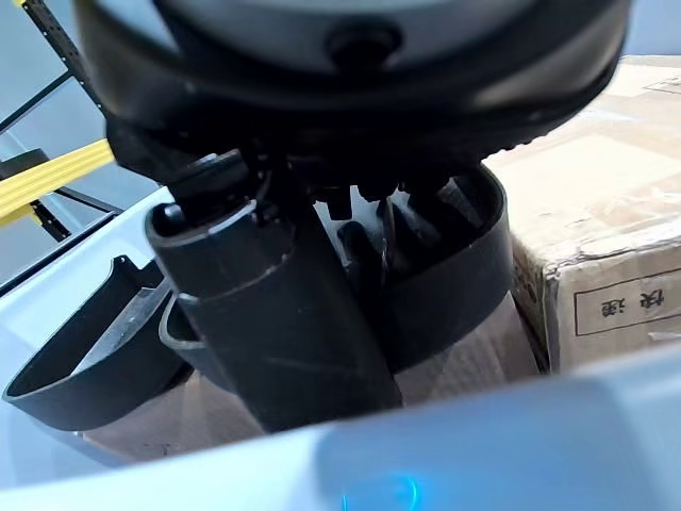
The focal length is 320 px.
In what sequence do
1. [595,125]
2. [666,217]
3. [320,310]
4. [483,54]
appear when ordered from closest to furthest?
[483,54], [320,310], [666,217], [595,125]

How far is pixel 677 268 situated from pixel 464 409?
0.315 feet

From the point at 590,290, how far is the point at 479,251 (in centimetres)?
6.8

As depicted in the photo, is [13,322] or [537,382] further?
[13,322]

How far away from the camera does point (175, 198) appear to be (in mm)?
62

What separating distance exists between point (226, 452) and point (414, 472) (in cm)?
4.8

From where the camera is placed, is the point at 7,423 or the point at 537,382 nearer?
the point at 537,382

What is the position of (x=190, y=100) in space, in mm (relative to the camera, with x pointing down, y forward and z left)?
(-27, 53, 24)

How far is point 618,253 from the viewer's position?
11.1 centimetres

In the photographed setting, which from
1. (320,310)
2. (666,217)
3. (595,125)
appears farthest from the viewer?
(595,125)

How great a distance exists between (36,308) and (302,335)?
0.945 feet

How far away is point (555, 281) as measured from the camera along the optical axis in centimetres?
11.8

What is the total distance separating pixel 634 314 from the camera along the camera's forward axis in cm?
12.0

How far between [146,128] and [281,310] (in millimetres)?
42

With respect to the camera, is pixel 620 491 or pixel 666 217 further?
pixel 666 217

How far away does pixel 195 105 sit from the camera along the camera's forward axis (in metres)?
0.053

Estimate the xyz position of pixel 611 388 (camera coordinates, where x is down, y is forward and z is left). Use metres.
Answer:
(0.032, 0.084, -0.071)

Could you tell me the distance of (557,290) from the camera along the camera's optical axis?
0.120 metres

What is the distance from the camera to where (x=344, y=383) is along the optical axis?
2.98 inches

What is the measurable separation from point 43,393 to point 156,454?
0.069m

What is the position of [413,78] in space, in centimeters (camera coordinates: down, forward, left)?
(-2.9, 4.9, -1.1)

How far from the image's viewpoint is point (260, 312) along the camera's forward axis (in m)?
0.063

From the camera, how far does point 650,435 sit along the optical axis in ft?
0.220
